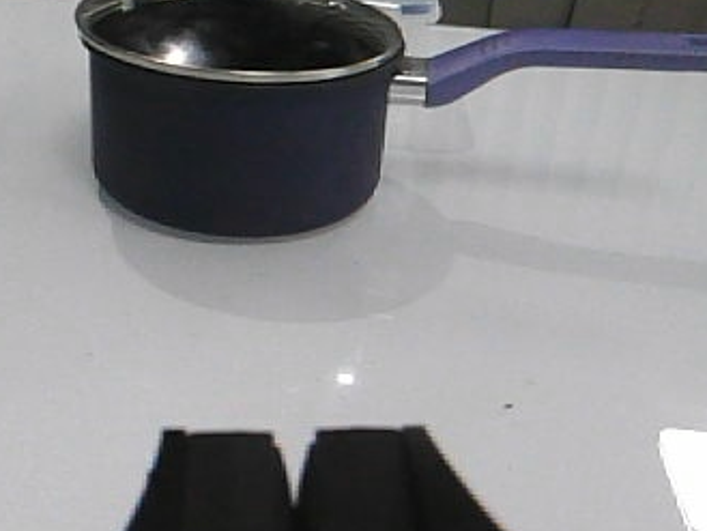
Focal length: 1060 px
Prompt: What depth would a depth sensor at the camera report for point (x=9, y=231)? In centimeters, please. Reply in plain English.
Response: Close to 52 cm.

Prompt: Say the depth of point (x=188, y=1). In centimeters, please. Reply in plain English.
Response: The depth is 56 cm.

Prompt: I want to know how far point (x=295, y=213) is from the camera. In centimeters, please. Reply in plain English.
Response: The depth is 53 cm.

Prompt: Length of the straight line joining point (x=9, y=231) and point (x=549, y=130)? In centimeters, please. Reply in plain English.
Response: Approximately 37 cm.

